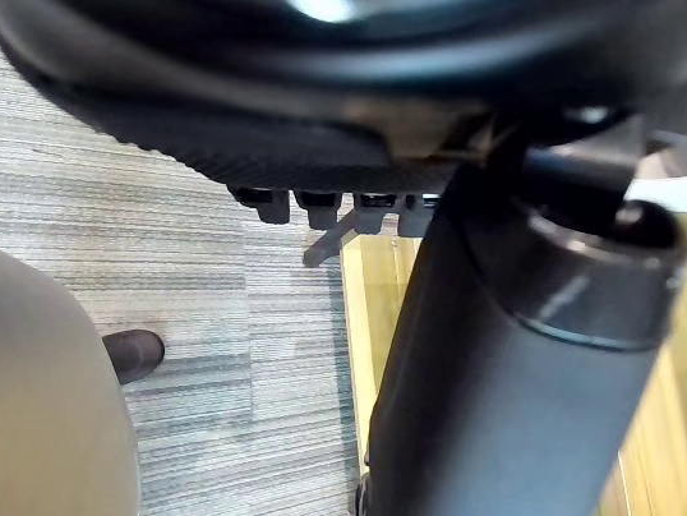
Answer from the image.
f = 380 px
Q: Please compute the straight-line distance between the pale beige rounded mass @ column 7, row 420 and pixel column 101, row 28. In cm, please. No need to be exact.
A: 16
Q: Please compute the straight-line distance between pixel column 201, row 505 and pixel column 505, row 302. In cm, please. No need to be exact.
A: 59
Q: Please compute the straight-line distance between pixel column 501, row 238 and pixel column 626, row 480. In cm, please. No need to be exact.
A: 24
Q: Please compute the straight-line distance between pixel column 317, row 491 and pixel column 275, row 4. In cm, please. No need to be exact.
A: 64
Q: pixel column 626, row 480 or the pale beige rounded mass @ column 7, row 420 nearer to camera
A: pale beige rounded mass @ column 7, row 420
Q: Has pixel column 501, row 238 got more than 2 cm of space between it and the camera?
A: yep
